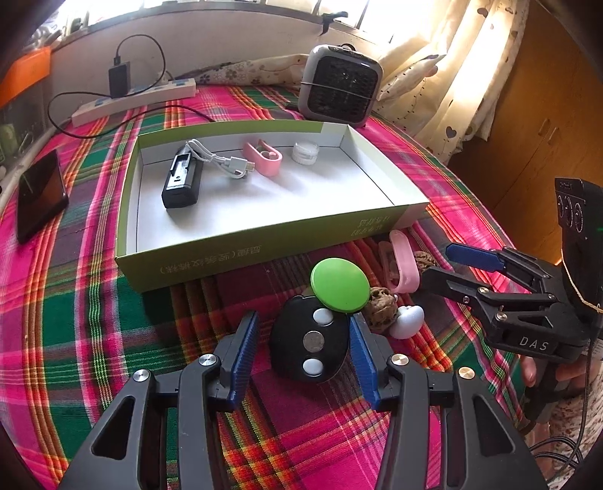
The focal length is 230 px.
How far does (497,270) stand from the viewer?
153mm

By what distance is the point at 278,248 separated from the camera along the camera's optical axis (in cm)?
14.3

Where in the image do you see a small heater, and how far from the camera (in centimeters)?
(339, 85), 27.3 centimeters

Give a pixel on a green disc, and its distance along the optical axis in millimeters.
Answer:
(339,285), 119 millimeters

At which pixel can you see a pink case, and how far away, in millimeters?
[403,266], 152 millimeters

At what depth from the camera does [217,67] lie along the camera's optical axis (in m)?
0.361

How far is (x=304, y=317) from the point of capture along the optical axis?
112 millimetres

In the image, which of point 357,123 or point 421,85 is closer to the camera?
point 357,123

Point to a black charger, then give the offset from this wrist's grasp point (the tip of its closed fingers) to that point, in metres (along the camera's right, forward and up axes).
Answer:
(183, 181), offset (-0.085, 0.017, 0.089)

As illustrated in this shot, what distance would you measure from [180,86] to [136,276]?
1.266 feet

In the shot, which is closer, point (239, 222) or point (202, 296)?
point (202, 296)

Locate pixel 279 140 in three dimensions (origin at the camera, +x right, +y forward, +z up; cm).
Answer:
(-2.4, 23.2, 12.8)

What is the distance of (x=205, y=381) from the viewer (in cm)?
6.6

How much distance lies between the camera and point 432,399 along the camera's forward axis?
0.061m

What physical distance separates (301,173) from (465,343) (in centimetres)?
21.8

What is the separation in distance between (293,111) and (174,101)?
0.702ft

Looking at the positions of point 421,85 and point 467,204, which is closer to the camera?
point 467,204

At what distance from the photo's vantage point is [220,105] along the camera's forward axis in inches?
11.97

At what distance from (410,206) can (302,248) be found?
3.93 inches

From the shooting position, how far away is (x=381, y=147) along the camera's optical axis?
32.9cm

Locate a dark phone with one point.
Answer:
(40, 194)

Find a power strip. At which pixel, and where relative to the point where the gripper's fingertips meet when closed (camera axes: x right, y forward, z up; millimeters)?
[136, 100], offset (-290, 129, 309)

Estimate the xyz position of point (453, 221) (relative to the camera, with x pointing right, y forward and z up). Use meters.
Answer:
(0.200, 0.256, 0.046)
